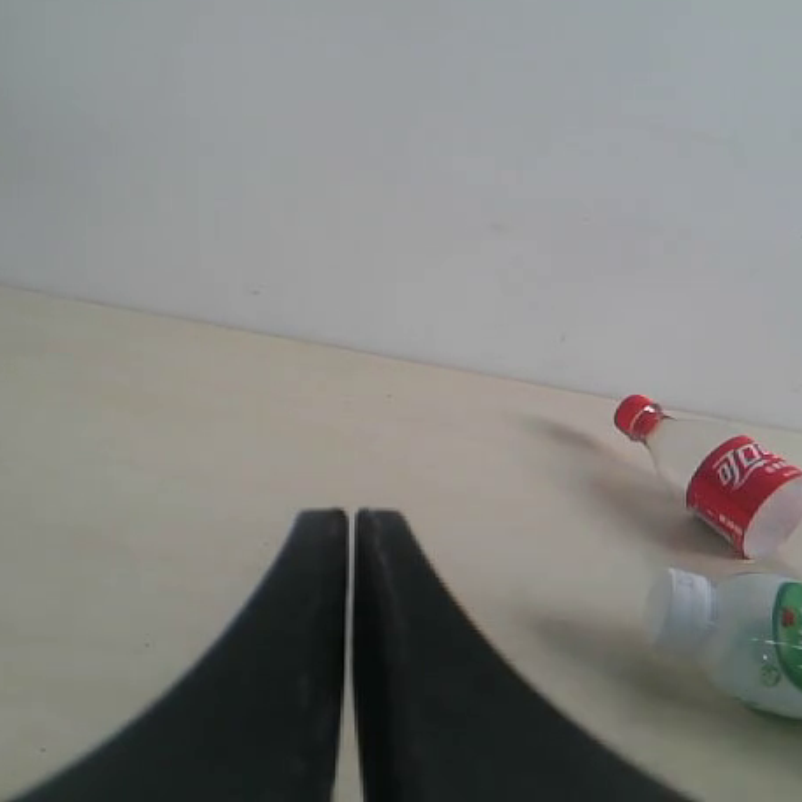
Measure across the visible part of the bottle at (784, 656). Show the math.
Actual size ≈ 5.8 cm
Edge pixels: (772, 711), (801, 584)
Apparent size = √((801 − 772)² + (711 − 584)²) = 130 px
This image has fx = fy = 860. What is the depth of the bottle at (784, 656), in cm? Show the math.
Distance = focal length × actual size / apparent size = 860 × 5.8 / 130 = 38.4 cm
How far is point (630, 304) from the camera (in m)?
0.694
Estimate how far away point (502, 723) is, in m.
0.069
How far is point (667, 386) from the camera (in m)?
0.730
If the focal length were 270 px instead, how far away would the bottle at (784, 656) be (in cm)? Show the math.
Distance = focal length × actual size / apparent size = 270 × 5.8 / 130 = 12.0 cm
